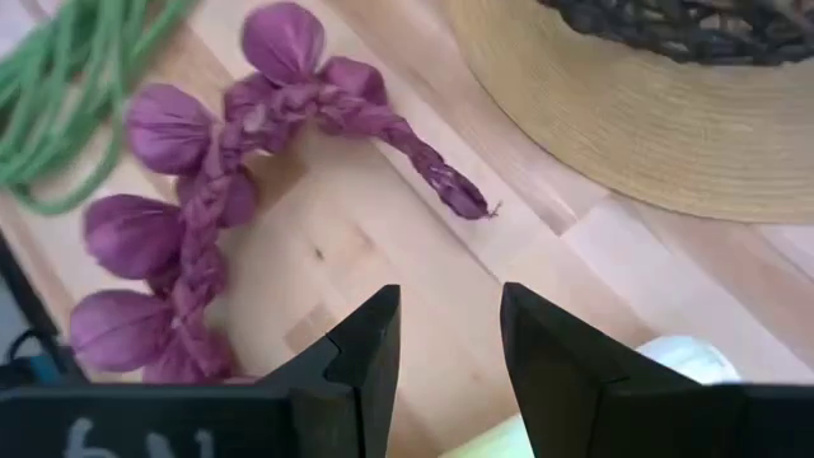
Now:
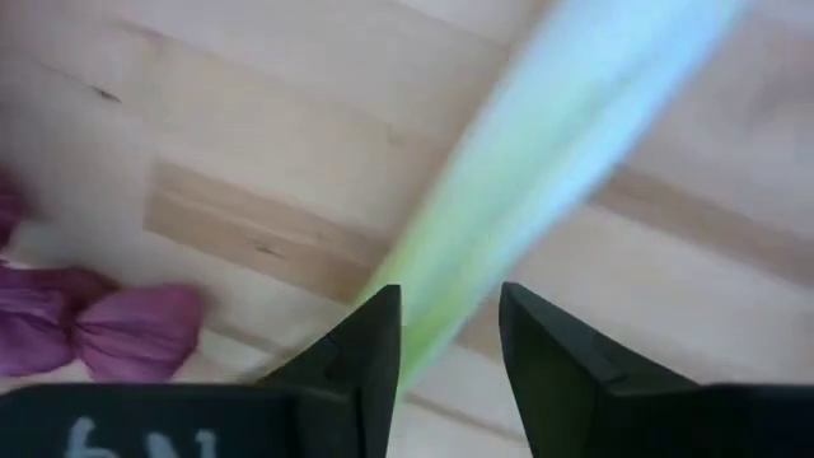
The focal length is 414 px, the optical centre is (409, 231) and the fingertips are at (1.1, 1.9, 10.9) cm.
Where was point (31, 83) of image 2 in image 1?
[290, 235]
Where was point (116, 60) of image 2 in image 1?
[338, 240]
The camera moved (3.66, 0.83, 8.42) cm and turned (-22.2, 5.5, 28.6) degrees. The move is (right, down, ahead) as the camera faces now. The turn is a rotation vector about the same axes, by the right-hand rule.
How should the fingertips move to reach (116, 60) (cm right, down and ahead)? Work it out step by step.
Match in image 1: (338, 240)
Lens distortion: small
Without the rotation = (338, 240) rotated by (22.2, -5.5, -28.6) degrees = (265, 125)
Disparity in x = 265 - 116 = 149 px
Pixels from centre = 265 - 409 = -144 px
Depth = (focal length * move right - pixels from centre * move ahead) / disparity = (414 * 3.66 - (-144) * 8.42) / 149 = (1515.24 - (-1212.48)) / 149 = 2727.72 / 149 = 18.3 cm
Right of the camera: about -13.2 cm
Down from the camera: about -7.7 cm
Offset = (right, down, depth) - fingertips = (-13.2, -7.7, 18.3) - (1.1, 1.9, 10.9) = (-14.3, -9.6, 7.4) cm
Would the fingertips close on that exact spot? no
